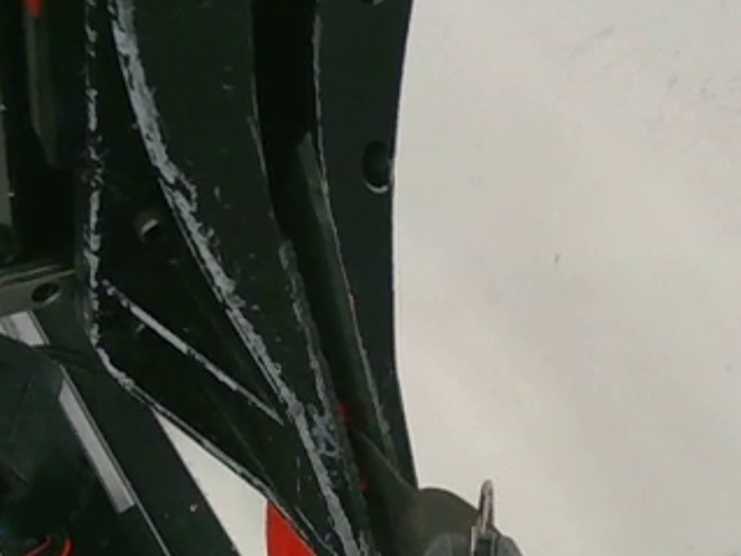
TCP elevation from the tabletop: 15.7 inches
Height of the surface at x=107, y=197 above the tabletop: 15.7 inches
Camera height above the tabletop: 21.2 inches
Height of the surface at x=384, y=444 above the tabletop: 14.2 inches
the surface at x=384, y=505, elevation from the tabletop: 14.0 inches
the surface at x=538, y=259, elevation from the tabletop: 0.0 inches
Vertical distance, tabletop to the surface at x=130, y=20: 17.2 inches
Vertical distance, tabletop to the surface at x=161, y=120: 16.6 inches
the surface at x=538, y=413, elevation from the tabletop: 0.0 inches
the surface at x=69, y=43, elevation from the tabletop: 16.9 inches
